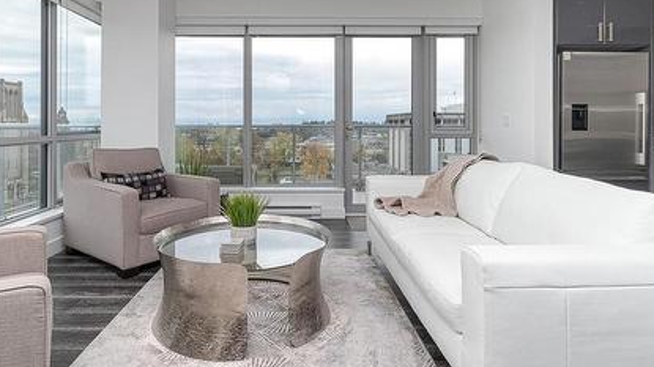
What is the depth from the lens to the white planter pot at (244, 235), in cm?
250.6
